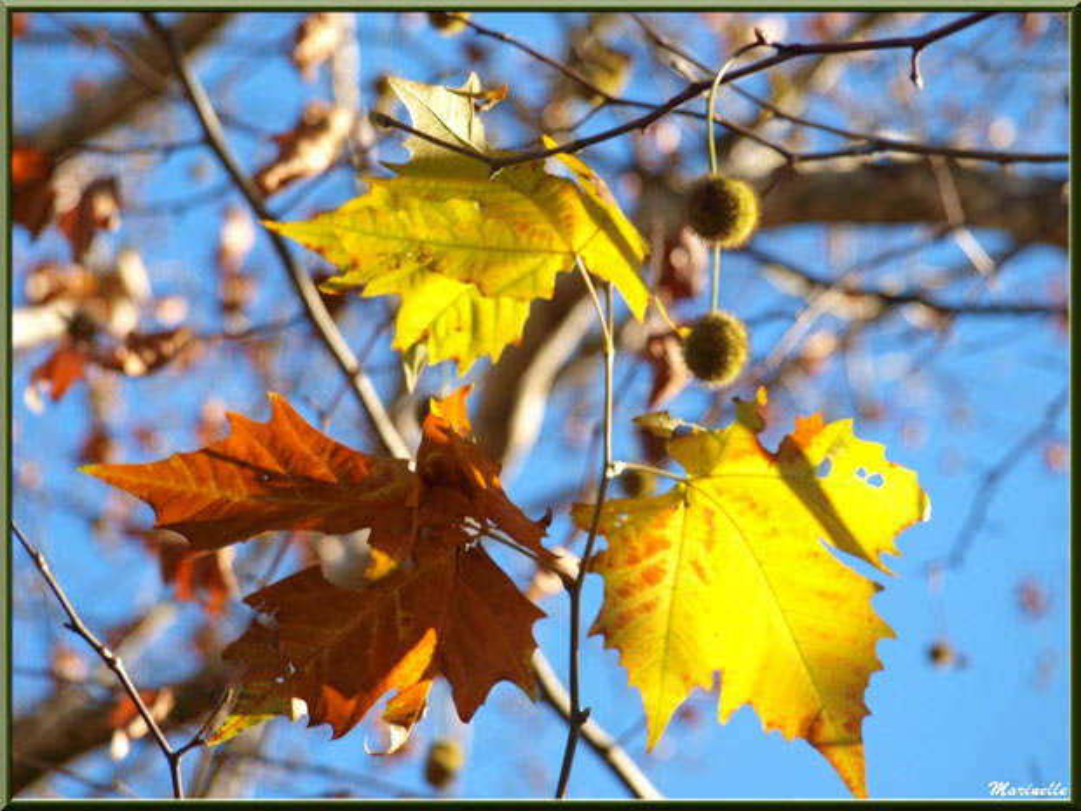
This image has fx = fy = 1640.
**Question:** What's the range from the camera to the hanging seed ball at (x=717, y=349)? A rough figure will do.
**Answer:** It's about 645 millimetres away.

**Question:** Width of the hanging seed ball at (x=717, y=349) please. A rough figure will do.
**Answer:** I'd say 29 millimetres.

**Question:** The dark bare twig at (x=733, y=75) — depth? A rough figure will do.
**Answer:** Roughly 535 millimetres.

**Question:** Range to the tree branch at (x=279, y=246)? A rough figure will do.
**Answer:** Depth: 748 millimetres.

